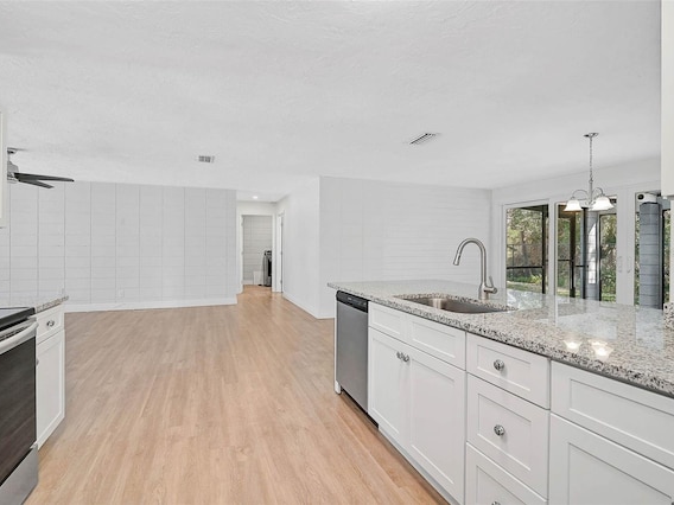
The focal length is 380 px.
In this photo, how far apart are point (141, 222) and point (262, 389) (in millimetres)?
5360

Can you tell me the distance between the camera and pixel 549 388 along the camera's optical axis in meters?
1.21

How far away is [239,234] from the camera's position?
9546 mm

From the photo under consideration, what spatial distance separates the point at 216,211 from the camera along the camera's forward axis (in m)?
7.63

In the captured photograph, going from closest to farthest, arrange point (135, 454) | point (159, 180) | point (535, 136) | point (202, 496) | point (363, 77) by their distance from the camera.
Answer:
point (202, 496) < point (135, 454) < point (363, 77) < point (535, 136) < point (159, 180)

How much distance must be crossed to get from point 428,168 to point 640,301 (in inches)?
135

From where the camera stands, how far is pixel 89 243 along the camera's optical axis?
684 cm

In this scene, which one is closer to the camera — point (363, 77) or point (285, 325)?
point (363, 77)

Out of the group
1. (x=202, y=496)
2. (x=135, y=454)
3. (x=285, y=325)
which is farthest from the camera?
(x=285, y=325)

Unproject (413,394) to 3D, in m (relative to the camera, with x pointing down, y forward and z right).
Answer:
(0.74, 1.97, 0.40)

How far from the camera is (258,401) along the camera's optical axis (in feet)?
9.57

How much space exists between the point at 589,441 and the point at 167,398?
2848 millimetres

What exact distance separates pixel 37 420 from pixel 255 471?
1.24m

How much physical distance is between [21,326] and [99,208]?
6.05 m

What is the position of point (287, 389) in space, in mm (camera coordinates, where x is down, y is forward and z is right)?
(1147, 3158, -414)

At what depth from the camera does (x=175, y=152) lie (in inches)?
181

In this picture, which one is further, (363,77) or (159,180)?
(159,180)

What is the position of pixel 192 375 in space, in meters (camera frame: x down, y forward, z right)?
(1.14, 3.49, -1.34)

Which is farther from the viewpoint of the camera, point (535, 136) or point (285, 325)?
point (285, 325)

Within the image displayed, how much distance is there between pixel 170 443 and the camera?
228cm

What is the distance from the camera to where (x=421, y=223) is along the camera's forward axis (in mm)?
7173

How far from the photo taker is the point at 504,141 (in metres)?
4.18

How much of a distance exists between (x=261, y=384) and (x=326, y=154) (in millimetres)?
2848
